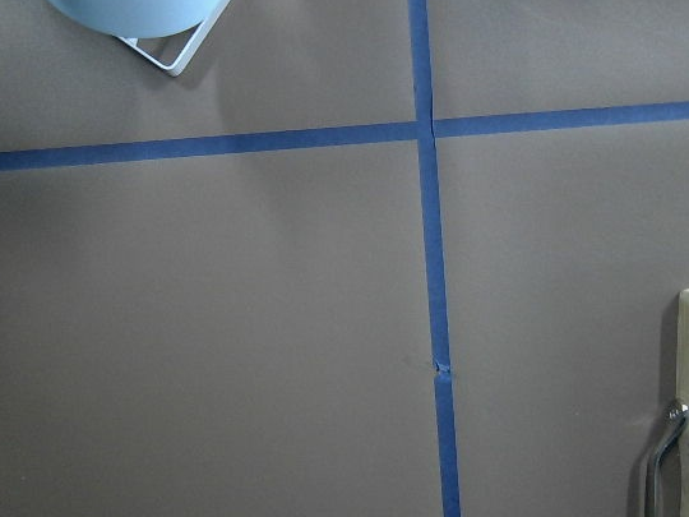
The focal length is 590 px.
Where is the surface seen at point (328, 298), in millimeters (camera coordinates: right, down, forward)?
(-9, 22, 329)

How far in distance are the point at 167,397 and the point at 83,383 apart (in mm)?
47

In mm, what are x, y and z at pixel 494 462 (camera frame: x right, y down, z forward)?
(85, 116, 339)

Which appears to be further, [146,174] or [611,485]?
[611,485]

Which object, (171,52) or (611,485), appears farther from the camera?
(611,485)

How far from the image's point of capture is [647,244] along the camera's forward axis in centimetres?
33.8

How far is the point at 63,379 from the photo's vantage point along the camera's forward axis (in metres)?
0.322

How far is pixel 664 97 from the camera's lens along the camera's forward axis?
334 mm

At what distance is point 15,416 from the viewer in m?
0.321

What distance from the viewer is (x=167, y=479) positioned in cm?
32.8

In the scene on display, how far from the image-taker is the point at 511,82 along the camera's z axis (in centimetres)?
32.9

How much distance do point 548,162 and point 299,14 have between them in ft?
0.518

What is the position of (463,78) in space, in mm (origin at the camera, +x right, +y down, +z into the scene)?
(65, -98, 327)

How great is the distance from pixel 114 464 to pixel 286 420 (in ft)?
0.324

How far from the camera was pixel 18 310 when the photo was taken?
1.045 feet

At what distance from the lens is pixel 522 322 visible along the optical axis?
336 millimetres

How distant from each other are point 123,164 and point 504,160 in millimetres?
208

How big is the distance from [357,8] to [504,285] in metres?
0.171

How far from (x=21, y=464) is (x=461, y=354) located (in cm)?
25.3

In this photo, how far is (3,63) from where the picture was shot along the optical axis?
1.022 feet

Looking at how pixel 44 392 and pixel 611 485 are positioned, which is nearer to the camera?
pixel 44 392
